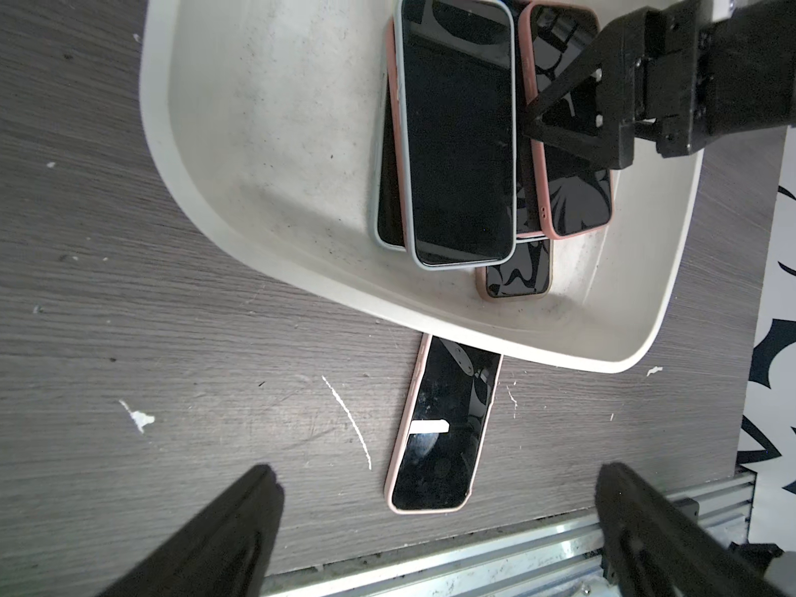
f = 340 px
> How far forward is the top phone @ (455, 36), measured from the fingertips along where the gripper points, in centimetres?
19.1 centimetres forward.
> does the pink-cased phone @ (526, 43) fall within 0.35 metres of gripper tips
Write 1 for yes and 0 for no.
1
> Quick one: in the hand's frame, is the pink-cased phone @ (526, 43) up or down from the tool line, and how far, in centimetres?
Shift 12.5 centimetres up.
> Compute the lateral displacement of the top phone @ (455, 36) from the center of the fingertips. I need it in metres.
I'd say 0.017 metres to the right.
